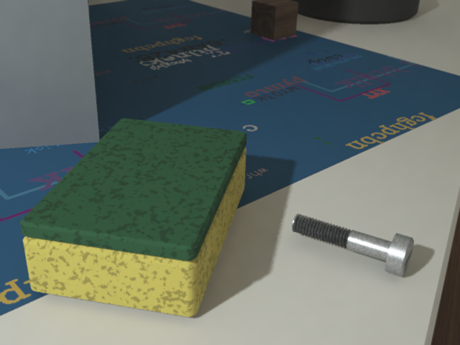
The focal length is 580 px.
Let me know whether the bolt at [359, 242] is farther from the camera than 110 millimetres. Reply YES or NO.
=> YES
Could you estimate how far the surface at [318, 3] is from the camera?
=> 574 millimetres
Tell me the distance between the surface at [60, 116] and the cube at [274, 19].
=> 257 millimetres
